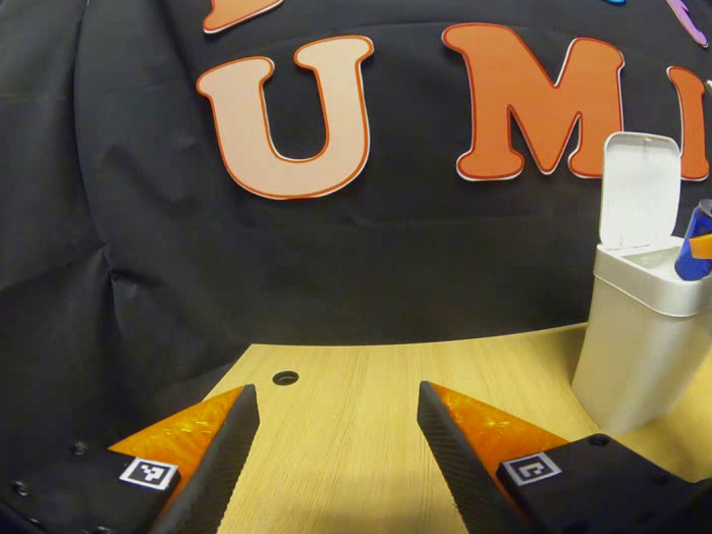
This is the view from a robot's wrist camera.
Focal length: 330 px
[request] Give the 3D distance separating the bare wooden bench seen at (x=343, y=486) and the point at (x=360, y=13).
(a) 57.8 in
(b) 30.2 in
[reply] (b) 30.2 in
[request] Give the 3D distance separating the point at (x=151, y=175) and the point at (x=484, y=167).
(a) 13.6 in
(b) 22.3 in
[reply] (b) 22.3 in
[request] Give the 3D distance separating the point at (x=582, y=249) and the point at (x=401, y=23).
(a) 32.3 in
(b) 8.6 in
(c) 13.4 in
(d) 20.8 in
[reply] (d) 20.8 in
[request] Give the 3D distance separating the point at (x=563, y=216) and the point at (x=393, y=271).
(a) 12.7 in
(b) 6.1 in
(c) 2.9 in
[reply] (a) 12.7 in
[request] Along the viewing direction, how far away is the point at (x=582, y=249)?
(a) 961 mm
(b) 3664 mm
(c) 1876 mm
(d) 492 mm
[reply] (d) 492 mm
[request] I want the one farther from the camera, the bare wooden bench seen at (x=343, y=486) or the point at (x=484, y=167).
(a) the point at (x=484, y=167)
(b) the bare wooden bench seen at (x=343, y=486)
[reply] (a) the point at (x=484, y=167)
